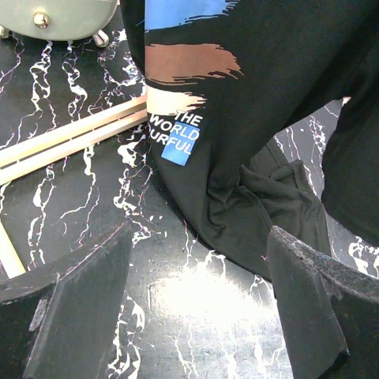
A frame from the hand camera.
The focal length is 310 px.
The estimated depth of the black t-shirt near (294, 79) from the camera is 235 millimeters.
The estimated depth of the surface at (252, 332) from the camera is 350 millimeters.
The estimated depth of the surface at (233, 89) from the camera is 284 millimeters.
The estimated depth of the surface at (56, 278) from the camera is 83 millimeters.
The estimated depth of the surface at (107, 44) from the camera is 541 millimeters.
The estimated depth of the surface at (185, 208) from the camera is 378 millimeters.
